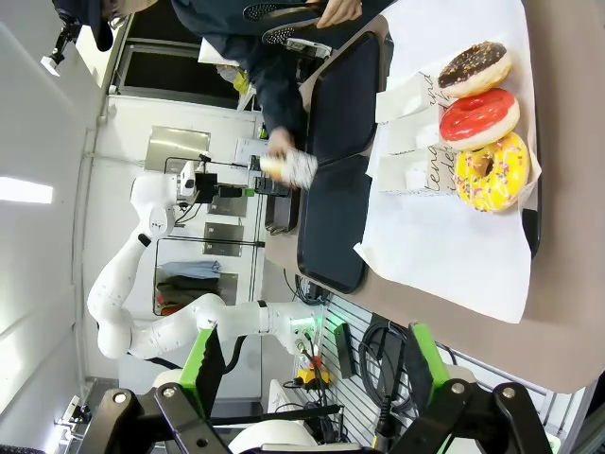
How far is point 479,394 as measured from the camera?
87 mm

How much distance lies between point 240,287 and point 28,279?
2792mm

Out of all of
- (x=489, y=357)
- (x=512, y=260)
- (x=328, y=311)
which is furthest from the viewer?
(x=328, y=311)

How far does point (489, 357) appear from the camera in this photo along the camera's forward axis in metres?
0.326

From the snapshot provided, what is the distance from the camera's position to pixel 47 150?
8.828ft

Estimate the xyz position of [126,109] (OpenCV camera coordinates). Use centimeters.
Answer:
(-237.3, -166.8, 395.7)

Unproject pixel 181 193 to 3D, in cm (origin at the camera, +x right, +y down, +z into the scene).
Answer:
(-32.6, -10.8, 87.0)

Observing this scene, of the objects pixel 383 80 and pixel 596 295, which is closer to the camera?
pixel 596 295

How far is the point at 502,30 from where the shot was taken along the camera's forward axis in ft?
0.975

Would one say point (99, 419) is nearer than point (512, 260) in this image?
Yes

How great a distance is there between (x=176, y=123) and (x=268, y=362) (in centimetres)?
336.9

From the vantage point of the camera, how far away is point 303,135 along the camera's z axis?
0.931m

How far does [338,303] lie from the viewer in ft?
3.298

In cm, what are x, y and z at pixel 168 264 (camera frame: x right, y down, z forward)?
(-178.8, 40.7, 430.7)

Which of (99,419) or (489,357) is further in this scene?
(489,357)

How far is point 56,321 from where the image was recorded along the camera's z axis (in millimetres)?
3044

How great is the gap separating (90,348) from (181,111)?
3.472 metres

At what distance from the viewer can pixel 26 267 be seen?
2.460 metres

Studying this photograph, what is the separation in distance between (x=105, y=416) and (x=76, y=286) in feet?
15.037

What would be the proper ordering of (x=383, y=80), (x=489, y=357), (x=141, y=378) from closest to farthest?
(x=489, y=357) → (x=383, y=80) → (x=141, y=378)

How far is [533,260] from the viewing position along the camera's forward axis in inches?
11.37

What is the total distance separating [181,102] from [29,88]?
2277mm

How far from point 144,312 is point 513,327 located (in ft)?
15.115
